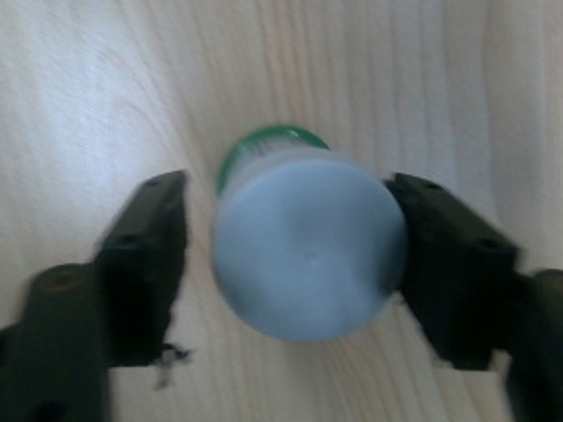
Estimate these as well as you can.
Question: Can the hand, opened 3 inches, get around the small white bottle at (310, 230)?
Answer: Yes.

